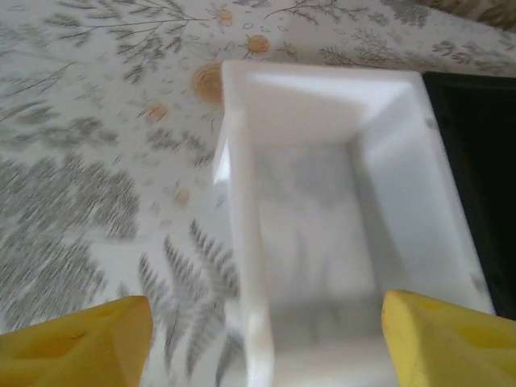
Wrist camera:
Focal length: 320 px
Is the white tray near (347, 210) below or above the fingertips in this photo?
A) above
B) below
A) above
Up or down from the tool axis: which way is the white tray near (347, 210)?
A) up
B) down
B) down
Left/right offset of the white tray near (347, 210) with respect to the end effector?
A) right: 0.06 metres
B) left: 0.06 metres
A) right: 0.06 metres
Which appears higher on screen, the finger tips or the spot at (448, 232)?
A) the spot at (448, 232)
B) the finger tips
A) the spot at (448, 232)
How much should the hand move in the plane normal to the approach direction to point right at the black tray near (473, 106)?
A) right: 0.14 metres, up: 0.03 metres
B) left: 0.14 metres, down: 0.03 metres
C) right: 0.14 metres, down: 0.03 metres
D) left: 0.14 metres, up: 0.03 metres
A) right: 0.14 metres, up: 0.03 metres
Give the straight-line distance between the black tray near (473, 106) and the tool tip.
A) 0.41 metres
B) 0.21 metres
B) 0.21 metres
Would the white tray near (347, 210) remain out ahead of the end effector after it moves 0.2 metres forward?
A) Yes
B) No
B) No
